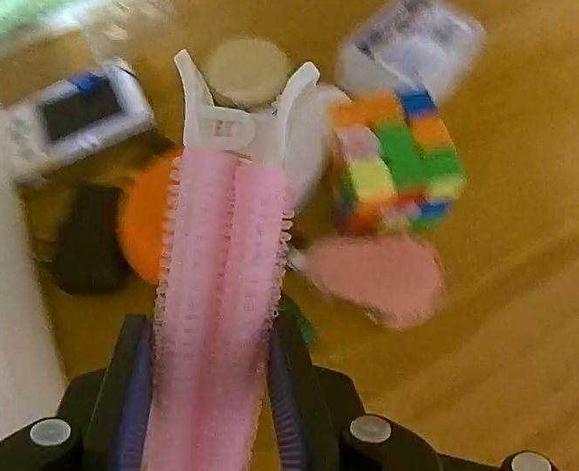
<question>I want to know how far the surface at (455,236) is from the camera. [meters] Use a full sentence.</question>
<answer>The z-distance from the camera to the surface at (455,236) is 0.287 meters.</answer>
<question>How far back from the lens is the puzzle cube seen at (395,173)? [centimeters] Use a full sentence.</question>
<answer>The estimated depth of the puzzle cube seen at (395,173) from the camera is 24.0 centimeters.</answer>
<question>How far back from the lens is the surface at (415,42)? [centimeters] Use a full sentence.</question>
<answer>The distance from the camera to the surface at (415,42) is 29.8 centimeters.</answer>
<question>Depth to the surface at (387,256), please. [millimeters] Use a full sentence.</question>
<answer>Looking through the camera, the surface at (387,256) is about 265 millimeters away.</answer>
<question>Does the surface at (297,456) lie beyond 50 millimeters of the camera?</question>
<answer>yes</answer>
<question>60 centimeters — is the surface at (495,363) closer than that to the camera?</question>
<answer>yes</answer>
